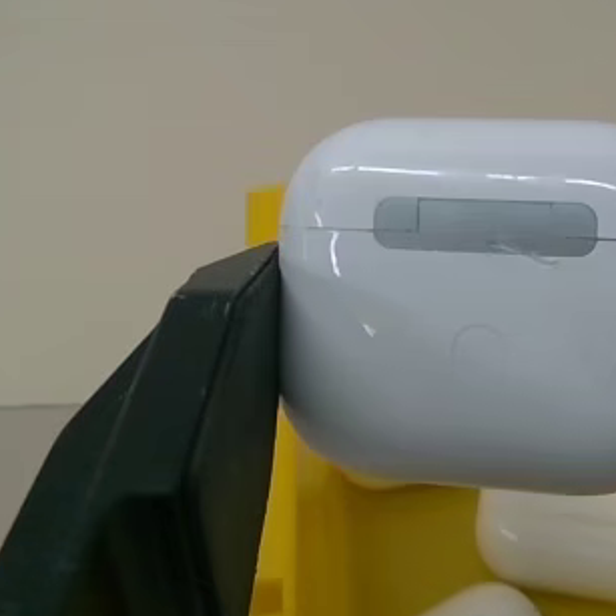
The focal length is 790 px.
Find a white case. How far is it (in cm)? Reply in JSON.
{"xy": [492, 326], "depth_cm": 8.5}
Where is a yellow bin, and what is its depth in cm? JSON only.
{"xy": [354, 560], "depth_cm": 20.3}
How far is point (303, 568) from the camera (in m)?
0.14
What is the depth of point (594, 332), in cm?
8.4
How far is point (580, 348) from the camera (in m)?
0.08
